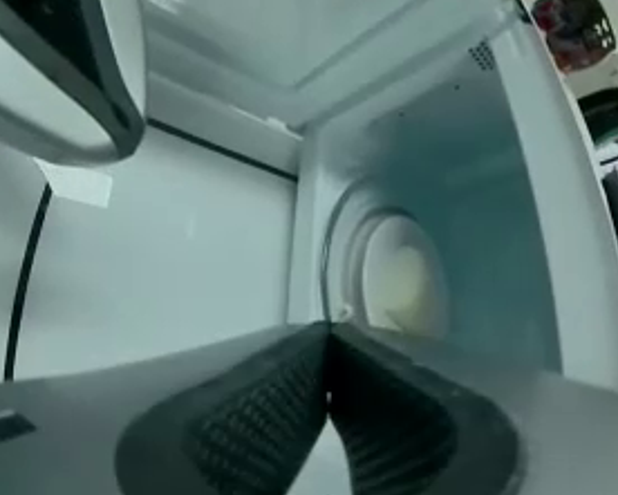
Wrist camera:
Seen from the camera, point (433, 137) lies at a depth of 34.4 cm.
Point (332, 316) has a depth from the camera of 28.5 cm.
The real-world distance between point (578, 303) and point (433, 137) is approximately 26.0 cm.
From the viewpoint of this photo, point (560, 63) is 16.3 cm away.
In camera coordinates, point (220, 372) has a depth of 8.1 cm.
Point (578, 303) sits 13.2 cm from the camera.
From the lens, point (334, 36) is about 21.4 cm away.
